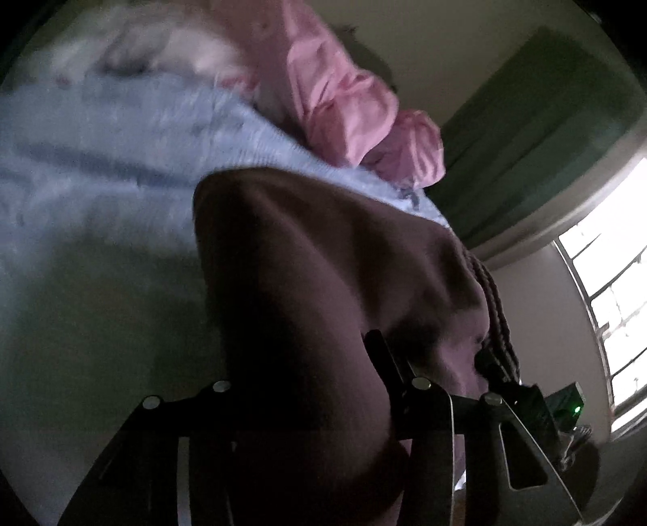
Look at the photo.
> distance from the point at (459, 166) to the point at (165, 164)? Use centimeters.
190.8 centimeters
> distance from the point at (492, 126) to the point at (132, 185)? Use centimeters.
203.9 centimeters
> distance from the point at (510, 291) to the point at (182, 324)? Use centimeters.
148.2 centimeters
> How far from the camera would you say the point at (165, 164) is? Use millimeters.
208 millimeters
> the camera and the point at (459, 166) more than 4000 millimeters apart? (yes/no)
no
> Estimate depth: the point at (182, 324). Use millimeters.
178 millimeters
